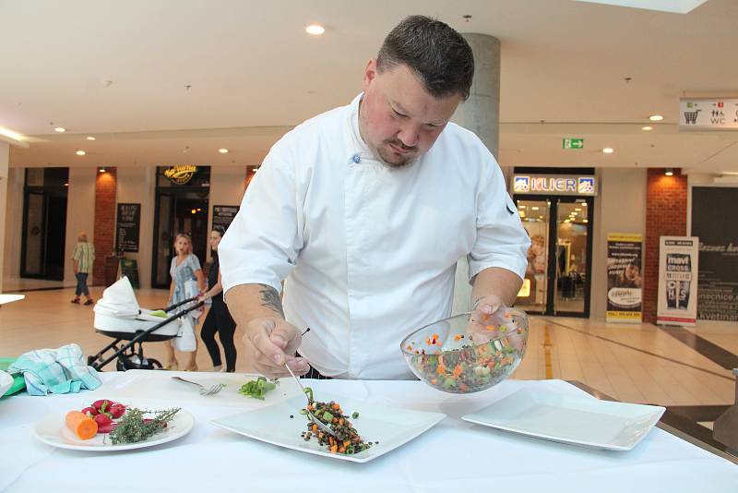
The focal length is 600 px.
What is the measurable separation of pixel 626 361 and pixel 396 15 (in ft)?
16.3

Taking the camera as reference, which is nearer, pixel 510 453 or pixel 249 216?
pixel 510 453

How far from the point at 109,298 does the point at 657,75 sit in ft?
18.0

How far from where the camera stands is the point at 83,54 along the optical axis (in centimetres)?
610

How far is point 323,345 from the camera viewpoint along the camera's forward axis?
5.05ft

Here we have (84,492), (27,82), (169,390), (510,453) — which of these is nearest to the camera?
(84,492)

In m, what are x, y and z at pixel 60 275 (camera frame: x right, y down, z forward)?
(-8.49, 0.80, 16.48)

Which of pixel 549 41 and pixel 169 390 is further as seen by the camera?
pixel 549 41

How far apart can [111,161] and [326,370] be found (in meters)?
13.7

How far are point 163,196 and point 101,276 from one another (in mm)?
2615

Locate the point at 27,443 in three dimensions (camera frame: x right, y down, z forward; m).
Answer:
(-0.58, 0.33, 1.01)

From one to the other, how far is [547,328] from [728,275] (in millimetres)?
4503

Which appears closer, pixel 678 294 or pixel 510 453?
pixel 510 453

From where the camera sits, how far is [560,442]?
106 centimetres

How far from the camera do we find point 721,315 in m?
11.8

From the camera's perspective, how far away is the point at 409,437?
102cm

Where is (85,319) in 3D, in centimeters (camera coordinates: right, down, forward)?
(-422, 109, 891)

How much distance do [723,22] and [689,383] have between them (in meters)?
3.46

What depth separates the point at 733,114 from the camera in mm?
6004

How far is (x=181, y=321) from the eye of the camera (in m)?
4.99

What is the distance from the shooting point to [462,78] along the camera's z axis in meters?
1.21

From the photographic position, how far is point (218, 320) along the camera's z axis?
5695 mm

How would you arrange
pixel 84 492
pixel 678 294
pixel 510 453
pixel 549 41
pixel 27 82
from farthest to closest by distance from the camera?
pixel 678 294
pixel 27 82
pixel 549 41
pixel 510 453
pixel 84 492
